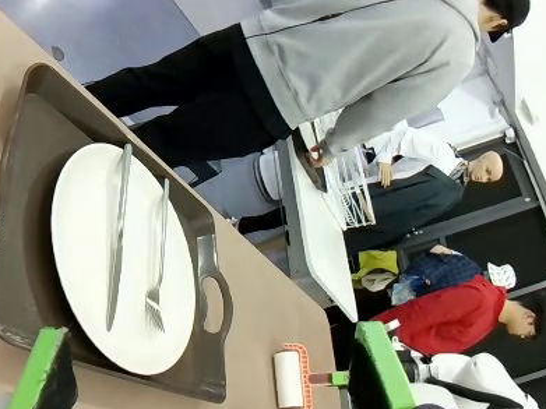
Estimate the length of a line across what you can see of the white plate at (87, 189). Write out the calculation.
True size ≈ 24.9 cm
Opposite edges: (91, 146), (154, 373)
Size in pixels = √((154 − 91)² + (373 − 146)²) = 236 px
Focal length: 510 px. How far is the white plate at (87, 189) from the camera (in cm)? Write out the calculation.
Distance from the camera = focal length × true size ÷ size in pixels = 510 × 24.9 ÷ 236 = 53.8 cm
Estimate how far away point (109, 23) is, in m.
2.460
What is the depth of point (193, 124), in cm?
135.4
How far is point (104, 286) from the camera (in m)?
0.493
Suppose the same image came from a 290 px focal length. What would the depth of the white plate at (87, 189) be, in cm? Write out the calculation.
Distance from the camera = focal length × true size ÷ size in pixels = 290 × 24.9 ÷ 236 = 30.6 cm
